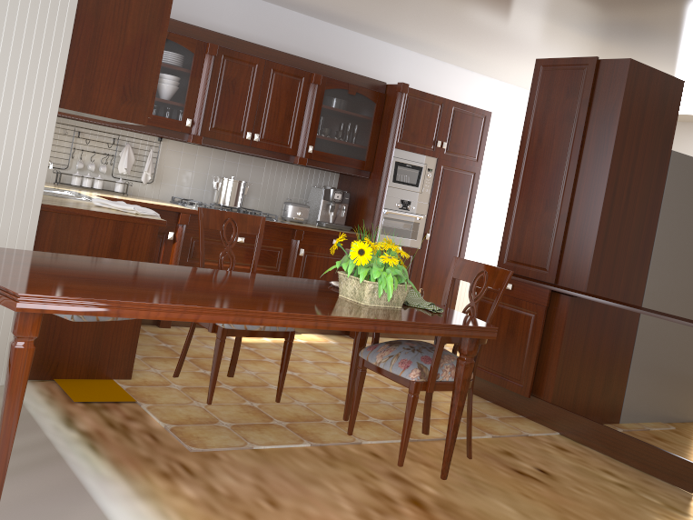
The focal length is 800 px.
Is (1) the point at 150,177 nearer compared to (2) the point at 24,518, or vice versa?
(2) the point at 24,518

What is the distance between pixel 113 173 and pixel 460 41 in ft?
9.19

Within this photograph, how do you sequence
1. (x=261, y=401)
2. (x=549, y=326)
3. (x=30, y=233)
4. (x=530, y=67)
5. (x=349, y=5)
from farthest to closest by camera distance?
(x=530, y=67)
(x=349, y=5)
(x=549, y=326)
(x=261, y=401)
(x=30, y=233)

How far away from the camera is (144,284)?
2335mm

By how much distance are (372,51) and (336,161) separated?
1194 millimetres

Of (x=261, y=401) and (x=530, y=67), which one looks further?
(x=530, y=67)

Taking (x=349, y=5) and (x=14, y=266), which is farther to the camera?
(x=349, y=5)

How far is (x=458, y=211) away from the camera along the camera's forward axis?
6804 millimetres

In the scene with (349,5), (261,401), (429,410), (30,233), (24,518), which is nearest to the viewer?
(24,518)

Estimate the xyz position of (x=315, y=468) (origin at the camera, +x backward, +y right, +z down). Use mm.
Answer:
(-3331, -123, 844)

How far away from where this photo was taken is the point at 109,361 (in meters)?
4.03

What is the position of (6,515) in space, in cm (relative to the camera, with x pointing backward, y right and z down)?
(-249, -101, 75)

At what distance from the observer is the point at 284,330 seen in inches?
132

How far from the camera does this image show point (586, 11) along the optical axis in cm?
465

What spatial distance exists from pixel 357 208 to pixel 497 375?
2.10m

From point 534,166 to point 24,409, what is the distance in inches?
127

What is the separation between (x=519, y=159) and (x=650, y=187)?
832 millimetres

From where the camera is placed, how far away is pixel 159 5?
3.86 m

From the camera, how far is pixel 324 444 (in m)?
3.64

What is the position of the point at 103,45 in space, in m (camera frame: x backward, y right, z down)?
(-3.76, -1.14, -1.00)

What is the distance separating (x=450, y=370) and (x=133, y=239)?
1819 millimetres

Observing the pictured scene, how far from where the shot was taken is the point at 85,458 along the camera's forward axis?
302cm

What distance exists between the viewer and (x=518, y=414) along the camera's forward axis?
4.82 m
